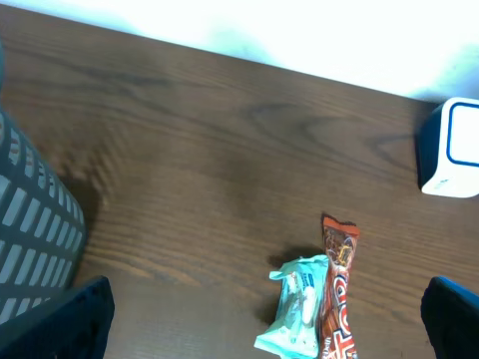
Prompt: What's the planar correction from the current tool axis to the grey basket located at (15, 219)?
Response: left: 0.176m and down: 0.052m

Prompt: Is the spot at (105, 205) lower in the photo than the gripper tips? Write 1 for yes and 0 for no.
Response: 0

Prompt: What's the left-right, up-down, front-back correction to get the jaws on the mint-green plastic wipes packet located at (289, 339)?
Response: right: 0.025m, down: 0.235m and forward: 0.166m

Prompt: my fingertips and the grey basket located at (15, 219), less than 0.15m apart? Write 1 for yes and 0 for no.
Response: 0

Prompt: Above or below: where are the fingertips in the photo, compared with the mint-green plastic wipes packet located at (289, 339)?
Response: above

